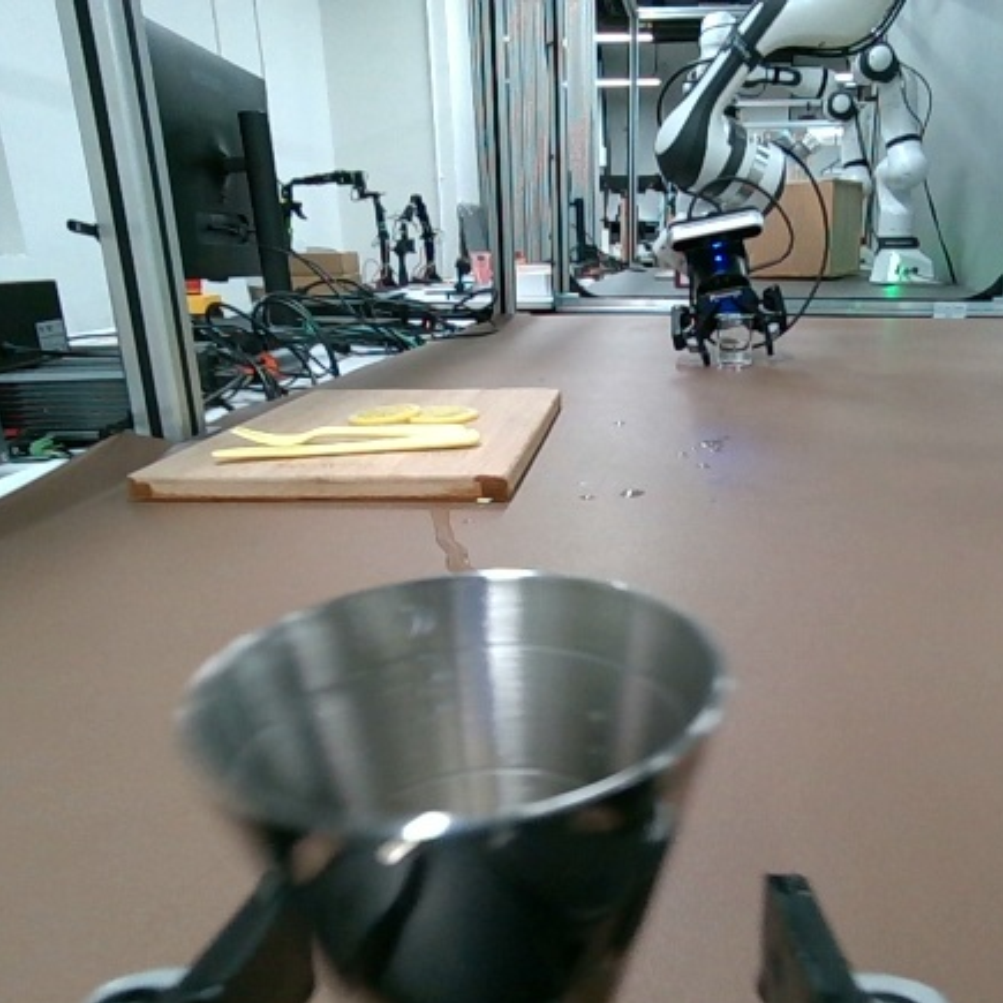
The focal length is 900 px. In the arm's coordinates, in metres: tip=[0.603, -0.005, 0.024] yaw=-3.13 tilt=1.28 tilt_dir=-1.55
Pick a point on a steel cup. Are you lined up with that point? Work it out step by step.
Steel cup: pixel (455, 762)
Spot straight below the gripper: (539, 901)
Gap right in the picture ≈ -0.014 m
Gap up in the picture ≈ 0.007 m
Picture right, in the arm's axes = (cos(yaw), sin(yaw)) = (cos(-3.13), sin(-3.13)) = (-1.000, -0.012)
Picture up, in the arm's axes = (-sin(yaw), cos(yaw)) = (0.012, -1.000)
Move = gap right × picture right + gap up × picture up = -0.014 × (-1.000, -0.012) + 0.007 × (0.012, -1.000) = (0.014, -0.007) m
New position = tip + move = (0.603, -0.005) + (0.014, -0.007) = (0.617, -0.012) m
Length of the move = √(0.014² + (-0.007)²) = 0.016 m
Lined up (within 0.02 m)? 0.016 < 0.02, so yes
